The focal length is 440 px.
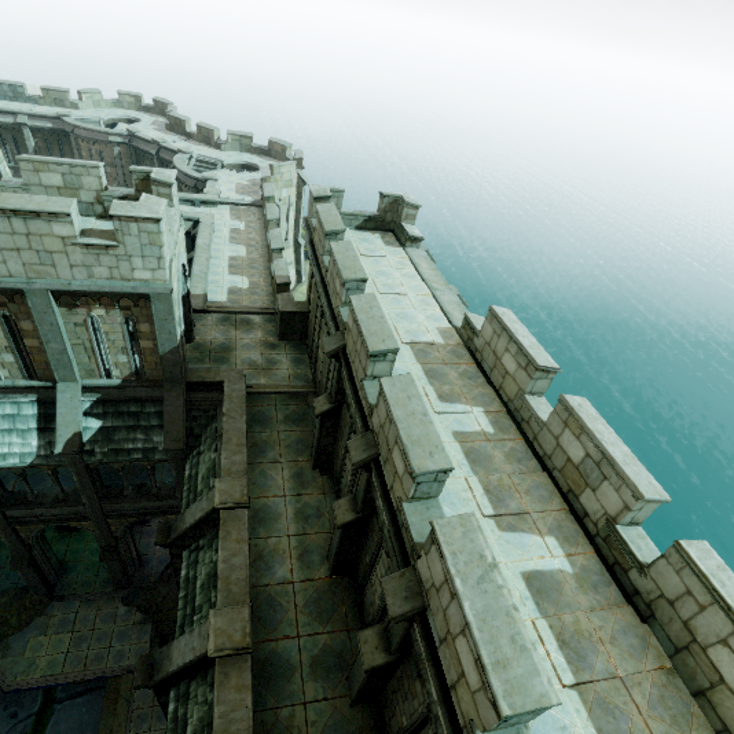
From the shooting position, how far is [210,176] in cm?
3208

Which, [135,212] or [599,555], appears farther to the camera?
[135,212]

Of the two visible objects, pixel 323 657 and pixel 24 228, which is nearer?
pixel 323 657

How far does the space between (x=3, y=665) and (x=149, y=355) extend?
47.1 feet

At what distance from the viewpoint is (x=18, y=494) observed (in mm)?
15205

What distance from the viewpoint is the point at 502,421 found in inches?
387

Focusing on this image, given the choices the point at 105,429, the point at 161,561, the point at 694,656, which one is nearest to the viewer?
the point at 694,656

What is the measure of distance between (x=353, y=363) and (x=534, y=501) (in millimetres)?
4656

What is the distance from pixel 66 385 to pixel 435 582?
1331 centimetres

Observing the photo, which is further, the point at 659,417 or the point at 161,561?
the point at 659,417

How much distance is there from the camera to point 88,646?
17.1m

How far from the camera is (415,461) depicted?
6.68 metres

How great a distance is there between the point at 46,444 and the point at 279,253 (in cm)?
1329

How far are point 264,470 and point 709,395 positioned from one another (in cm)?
8005

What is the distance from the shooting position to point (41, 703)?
51.1 feet

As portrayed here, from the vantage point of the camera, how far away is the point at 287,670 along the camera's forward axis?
9188mm

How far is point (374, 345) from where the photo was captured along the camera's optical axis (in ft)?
29.3

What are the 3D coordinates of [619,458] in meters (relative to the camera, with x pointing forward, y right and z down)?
(7.45, 4.17, 1.54)

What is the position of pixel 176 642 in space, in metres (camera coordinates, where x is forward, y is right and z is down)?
(9.36, -4.31, 6.23)

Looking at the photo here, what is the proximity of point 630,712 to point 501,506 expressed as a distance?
318 cm

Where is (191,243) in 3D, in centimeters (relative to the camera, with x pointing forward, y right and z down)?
(2720, -1091, -756)

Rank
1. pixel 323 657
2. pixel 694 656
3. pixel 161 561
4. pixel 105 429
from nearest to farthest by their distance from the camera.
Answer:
pixel 694 656 → pixel 323 657 → pixel 105 429 → pixel 161 561

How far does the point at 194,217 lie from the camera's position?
86.7ft
